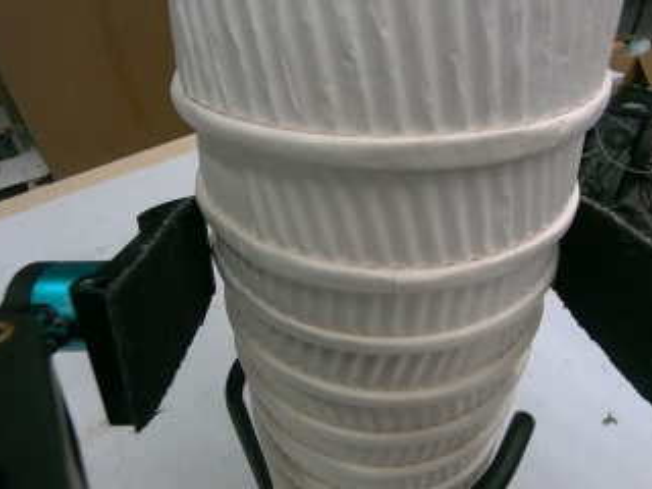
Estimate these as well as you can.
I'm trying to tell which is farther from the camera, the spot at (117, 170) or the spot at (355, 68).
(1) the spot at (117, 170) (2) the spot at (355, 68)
1

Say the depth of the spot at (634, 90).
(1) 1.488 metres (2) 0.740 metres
1

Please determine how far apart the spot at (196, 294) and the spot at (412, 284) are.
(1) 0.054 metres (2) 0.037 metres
1

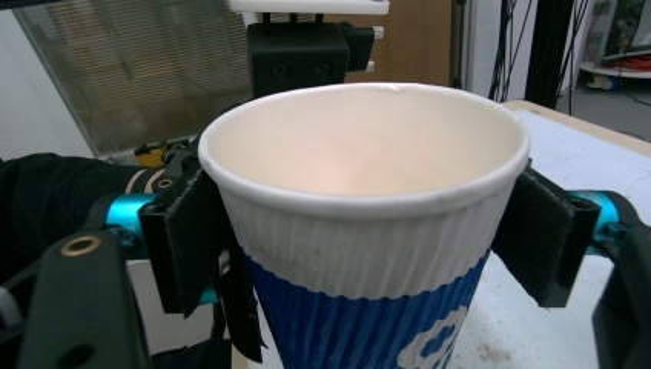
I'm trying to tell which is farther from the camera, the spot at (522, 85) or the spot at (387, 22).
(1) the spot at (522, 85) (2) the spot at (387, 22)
2

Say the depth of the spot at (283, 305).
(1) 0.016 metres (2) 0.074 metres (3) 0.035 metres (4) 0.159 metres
2

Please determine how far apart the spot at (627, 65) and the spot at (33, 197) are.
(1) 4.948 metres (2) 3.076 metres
2

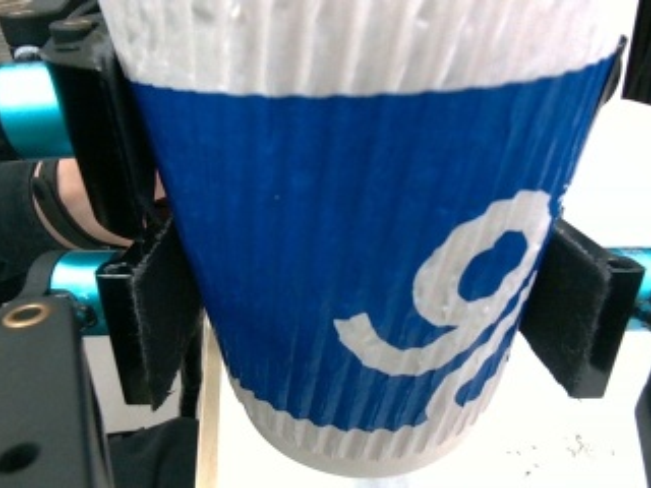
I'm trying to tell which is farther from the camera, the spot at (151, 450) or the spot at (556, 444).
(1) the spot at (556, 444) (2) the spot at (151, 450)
2

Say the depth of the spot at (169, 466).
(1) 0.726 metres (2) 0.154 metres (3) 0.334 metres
3

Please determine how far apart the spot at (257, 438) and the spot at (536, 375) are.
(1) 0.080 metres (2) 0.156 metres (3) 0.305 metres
2

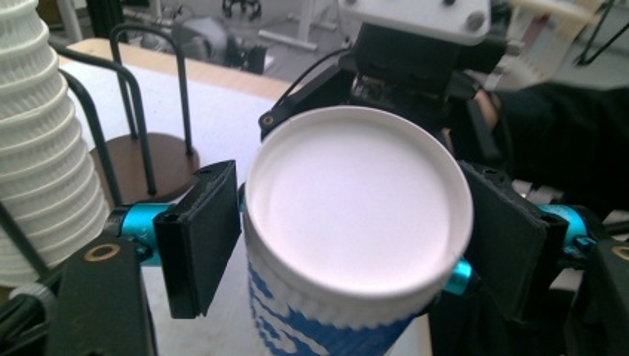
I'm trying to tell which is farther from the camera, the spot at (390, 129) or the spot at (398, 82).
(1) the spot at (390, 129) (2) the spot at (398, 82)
2

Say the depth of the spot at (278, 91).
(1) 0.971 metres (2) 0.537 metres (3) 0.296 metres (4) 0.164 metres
2

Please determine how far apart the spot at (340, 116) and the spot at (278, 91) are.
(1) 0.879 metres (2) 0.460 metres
2

